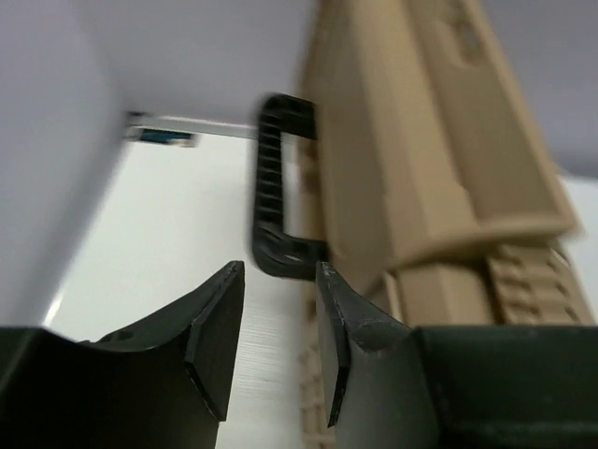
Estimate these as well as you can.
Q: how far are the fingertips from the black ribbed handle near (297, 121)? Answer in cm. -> The gap is 20.4 centimetres.
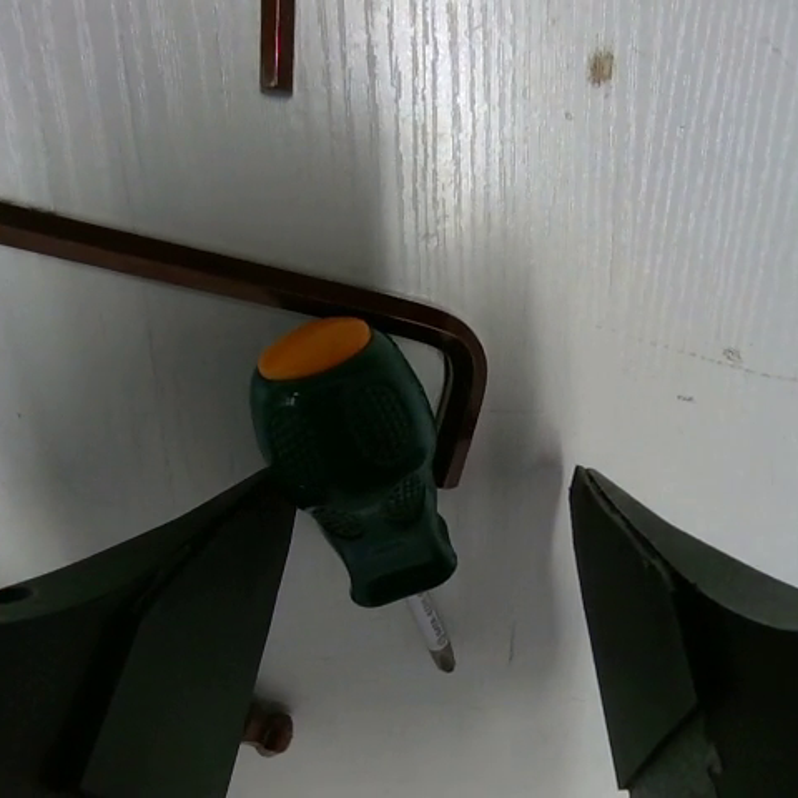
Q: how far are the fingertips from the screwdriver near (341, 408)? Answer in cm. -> The gap is 4.0 centimetres.
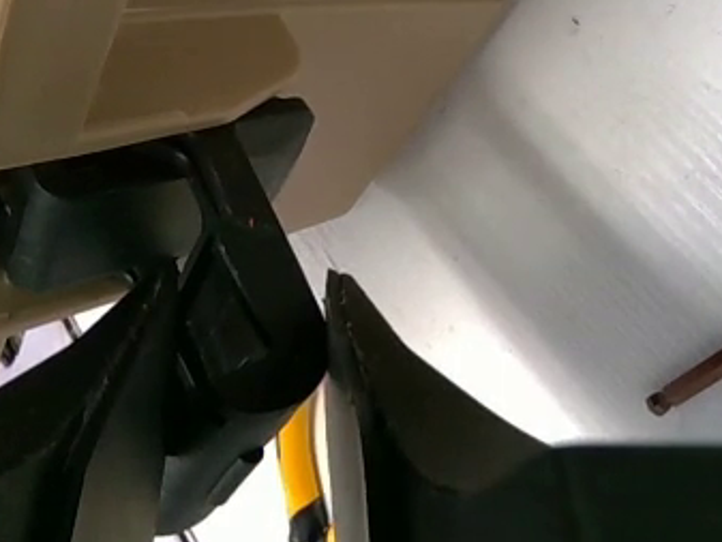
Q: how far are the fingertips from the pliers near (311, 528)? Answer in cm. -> The gap is 23.4 centimetres.
